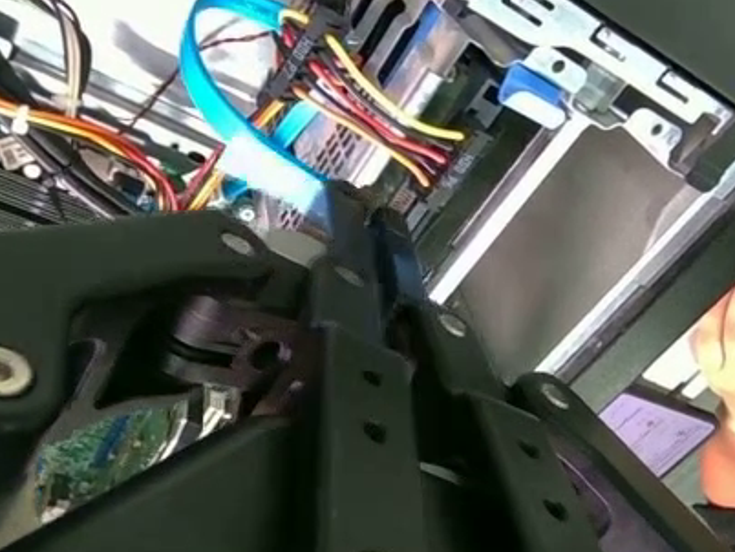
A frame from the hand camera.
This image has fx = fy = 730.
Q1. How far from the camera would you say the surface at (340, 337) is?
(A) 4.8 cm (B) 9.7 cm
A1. B

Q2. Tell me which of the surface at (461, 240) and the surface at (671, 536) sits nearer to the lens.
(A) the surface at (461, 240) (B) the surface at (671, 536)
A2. B

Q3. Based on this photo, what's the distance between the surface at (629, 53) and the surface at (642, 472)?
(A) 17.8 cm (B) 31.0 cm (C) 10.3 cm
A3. C

